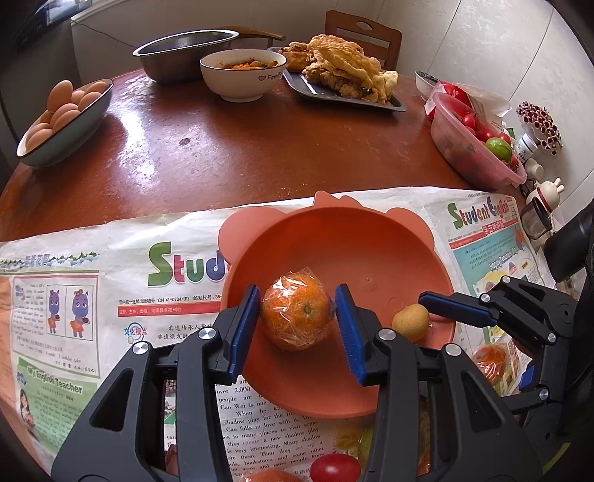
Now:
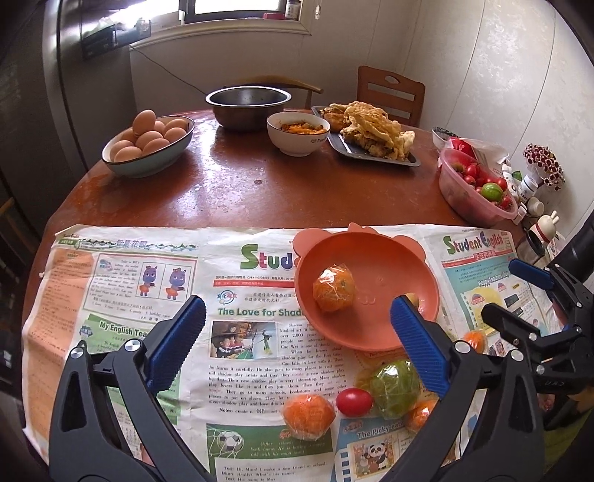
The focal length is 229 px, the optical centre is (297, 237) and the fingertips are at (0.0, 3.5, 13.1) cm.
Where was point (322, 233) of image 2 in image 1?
[270, 215]
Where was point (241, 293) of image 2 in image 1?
[153, 326]
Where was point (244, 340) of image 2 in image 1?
[168, 399]
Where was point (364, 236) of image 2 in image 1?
[340, 213]
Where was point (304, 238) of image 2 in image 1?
[239, 228]
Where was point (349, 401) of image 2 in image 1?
[328, 476]
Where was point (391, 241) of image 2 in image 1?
[381, 218]
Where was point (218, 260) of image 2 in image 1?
[121, 273]
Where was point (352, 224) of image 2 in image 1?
[320, 194]
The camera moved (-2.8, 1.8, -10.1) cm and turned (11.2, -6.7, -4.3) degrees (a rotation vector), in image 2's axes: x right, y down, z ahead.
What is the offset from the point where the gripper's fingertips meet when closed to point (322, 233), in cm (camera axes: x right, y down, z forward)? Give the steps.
In image 1: (270, 215)
Lens distortion: small
Without the rotation = (270, 215) rotated by (-11.2, 6.7, 4.3) degrees = (297, 259)
Shift in y = 259 − 233 = 26 px
Pixels from centre = 259 − 237 = 22 px
Depth = (focal length × move down − pixels from centre × move ahead) / shift = (229 × 1.8 − 22 × (-10.1)) / 26 = (412.2 − (-222.2)) / 26 = 634.4 / 26 = 24.4 cm
Right of the camera = (x − centre x) × depth / focal length = (322 − 297) × 24.4 / 229 = 2.7 cm
Down from the camera = (y − centre y) × depth / focal length = (233 − 237) × 24.4 / 229 = -0.4 cm
Offset = (right, down, depth) − fingertips = (2.7, -0.4, 24.4) − (0.0, 3.5, 13.1) = (2.7, -3.9, 11.3) cm
If I closed now, would that point be between the fingertips? no
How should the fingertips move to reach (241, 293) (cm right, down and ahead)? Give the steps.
In image 1: (153, 326)
Lens distortion: too large to triangulate
Depth ≈ 21.4 cm
Right of the camera ≈ -5.4 cm
Down from the camera ≈ 5.4 cm
Offset = (right, down, depth) − fingertips = (-5.4, 5.4, 21.4) − (0.0, 3.5, 13.1) = (-5.4, 1.9, 8.3) cm
If I closed now, would that point be between the fingertips? no
